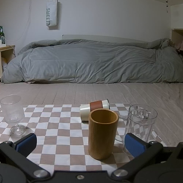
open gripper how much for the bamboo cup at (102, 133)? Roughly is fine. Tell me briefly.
Around 6cm, I'd say.
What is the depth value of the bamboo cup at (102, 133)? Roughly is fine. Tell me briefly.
Close to 30cm.
